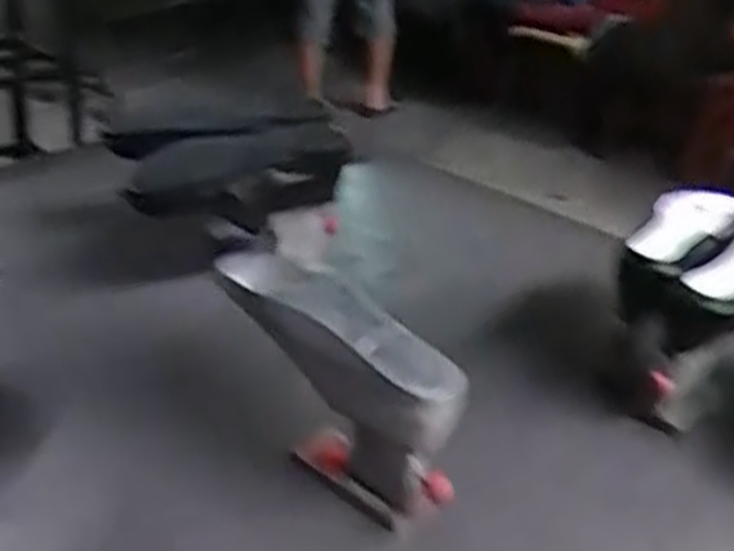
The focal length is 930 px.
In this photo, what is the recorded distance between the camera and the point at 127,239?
1184mm

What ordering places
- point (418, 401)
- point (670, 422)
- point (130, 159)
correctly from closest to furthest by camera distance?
point (418, 401), point (670, 422), point (130, 159)

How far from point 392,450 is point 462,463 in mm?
66

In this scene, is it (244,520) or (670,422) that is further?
(670,422)

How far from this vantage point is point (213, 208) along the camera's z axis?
1.125 meters

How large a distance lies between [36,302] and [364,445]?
0.500 metres

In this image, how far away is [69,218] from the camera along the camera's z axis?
4.178 ft

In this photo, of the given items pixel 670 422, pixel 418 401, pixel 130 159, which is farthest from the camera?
pixel 130 159

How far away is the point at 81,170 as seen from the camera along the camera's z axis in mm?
1219

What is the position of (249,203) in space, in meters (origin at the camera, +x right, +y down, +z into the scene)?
(-0.147, -0.091, 1.175)

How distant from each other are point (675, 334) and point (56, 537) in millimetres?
681

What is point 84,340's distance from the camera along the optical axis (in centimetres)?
115.1

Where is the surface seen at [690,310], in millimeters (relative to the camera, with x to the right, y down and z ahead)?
(354, 38, 1017)

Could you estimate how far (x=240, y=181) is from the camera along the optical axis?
1.137m

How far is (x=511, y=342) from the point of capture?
1.208 m

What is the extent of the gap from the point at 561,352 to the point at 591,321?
0.055 meters

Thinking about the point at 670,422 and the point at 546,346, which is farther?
the point at 546,346

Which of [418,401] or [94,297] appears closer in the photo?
[418,401]

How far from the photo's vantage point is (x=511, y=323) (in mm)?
1219

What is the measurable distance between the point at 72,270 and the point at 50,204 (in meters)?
0.141

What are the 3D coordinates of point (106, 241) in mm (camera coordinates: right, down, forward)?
(-340, -44, 1219)

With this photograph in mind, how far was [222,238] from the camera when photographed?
1.195 m

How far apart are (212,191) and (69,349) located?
0.876ft
